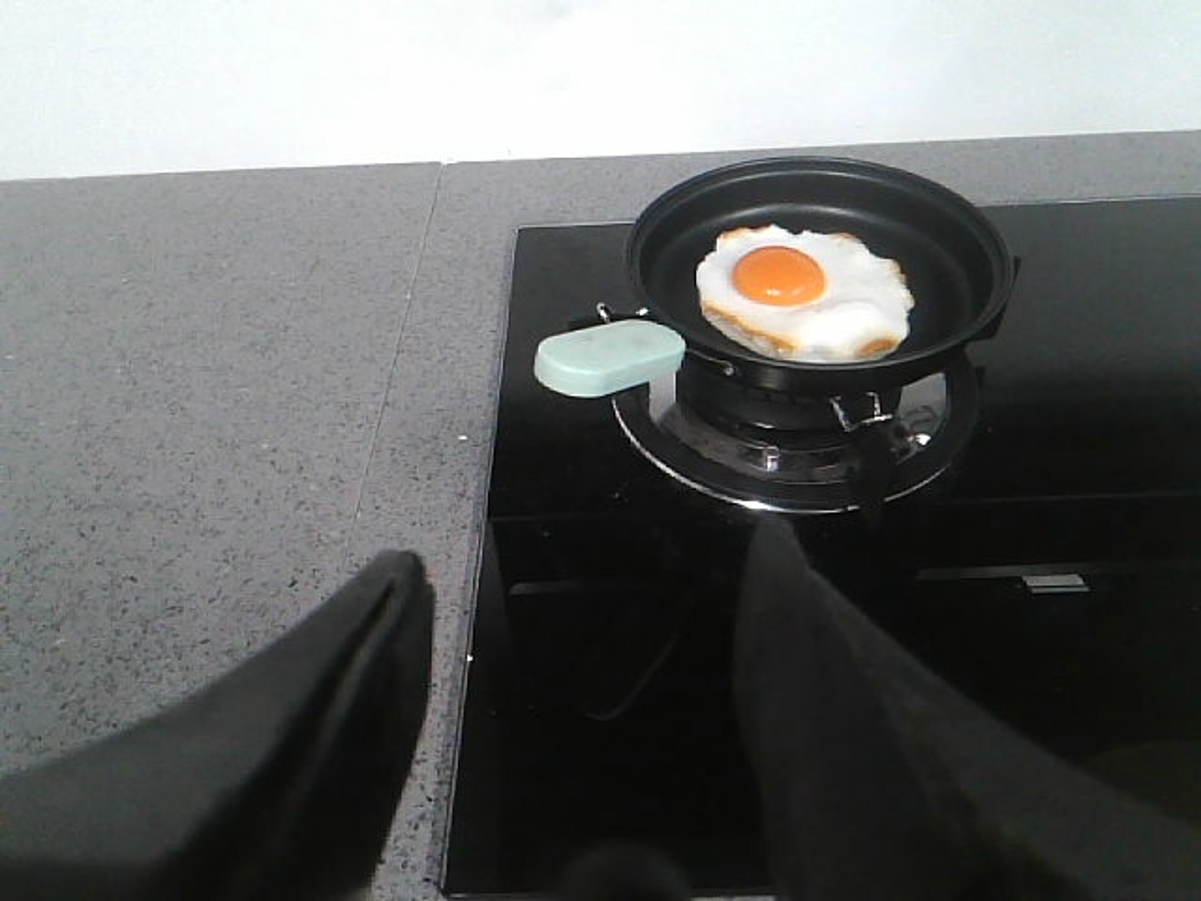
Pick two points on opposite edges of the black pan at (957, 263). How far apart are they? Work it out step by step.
Real size ≈ 15.6 cm
Edges: (629, 276), (1012, 276)
Apparent size = 1012 - 629 = 383 px
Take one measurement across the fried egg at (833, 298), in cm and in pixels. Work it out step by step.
Real size ≈ 9.2 cm
Edges: (697, 283), (911, 308)
Apparent size = sqrt((911 - 697)^2 + (308 - 283)^2) = 215 px
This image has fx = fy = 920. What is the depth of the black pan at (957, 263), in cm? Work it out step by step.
Depth = focal length * real size / apparent size = 920 * 15.6 / 383 = 37.5 cm
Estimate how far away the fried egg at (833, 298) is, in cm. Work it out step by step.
Depth = focal length * real size / apparent size = 920 * 9.2 / 215 = 39.4 cm
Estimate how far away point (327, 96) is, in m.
0.63
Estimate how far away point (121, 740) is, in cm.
7.3
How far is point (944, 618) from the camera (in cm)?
35.9
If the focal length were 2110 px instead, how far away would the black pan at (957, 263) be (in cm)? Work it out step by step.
Depth = focal length * real size / apparent size = 2110 * 15.6 / 383 = 85.9 cm
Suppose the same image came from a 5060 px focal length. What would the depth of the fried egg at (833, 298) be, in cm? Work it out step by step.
Depth = focal length * real size / apparent size = 5060 * 9.2 / 215 = 216.5 cm
